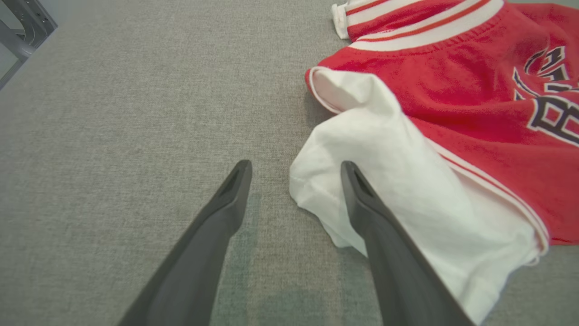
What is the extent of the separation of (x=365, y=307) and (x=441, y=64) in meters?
0.150

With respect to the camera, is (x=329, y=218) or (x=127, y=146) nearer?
(x=329, y=218)

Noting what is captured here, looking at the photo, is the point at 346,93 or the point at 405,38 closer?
the point at 346,93

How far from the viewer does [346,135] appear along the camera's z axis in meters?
0.102

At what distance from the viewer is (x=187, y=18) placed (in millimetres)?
216

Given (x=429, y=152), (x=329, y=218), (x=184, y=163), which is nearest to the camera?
(x=429, y=152)

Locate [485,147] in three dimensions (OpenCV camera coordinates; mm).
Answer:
(115, -5, 126)

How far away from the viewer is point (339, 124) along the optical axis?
106mm

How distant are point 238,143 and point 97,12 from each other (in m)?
0.248

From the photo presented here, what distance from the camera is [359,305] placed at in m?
0.110

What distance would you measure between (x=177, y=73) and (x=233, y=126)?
2.89 inches

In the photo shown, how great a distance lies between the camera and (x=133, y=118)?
153mm

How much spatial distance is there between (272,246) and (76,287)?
0.102 meters

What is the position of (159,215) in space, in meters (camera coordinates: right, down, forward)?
(-0.073, 0.034, 0.123)

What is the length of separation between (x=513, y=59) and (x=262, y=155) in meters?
0.191

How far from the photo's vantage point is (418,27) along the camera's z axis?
0.154 m

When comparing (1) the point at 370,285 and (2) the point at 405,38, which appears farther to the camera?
(2) the point at 405,38

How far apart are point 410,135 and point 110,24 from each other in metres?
0.290

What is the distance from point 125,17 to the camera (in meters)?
0.220

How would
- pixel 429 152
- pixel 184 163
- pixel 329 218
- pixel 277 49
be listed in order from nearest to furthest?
pixel 429 152, pixel 329 218, pixel 184 163, pixel 277 49

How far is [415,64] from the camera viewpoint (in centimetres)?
14.1

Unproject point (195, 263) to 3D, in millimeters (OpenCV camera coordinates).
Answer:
(-27, 31, 62)

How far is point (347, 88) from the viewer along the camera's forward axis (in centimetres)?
11.0
